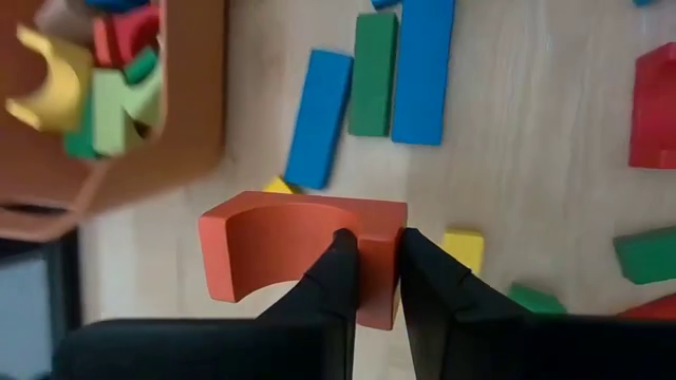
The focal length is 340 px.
Question: Measure the width of the blue block located at (330, 67) from the image. No need to be exact. Don't use digits.
Answer: three centimetres

Question: Of the two, the blue block located at (330, 67) and the orange arch block located at (266, 231), which one is farther back?
Answer: the blue block

Question: How long is the blue block located at (330, 67) at its longest point? No need to be exact. Don't use digits.
Answer: nine centimetres

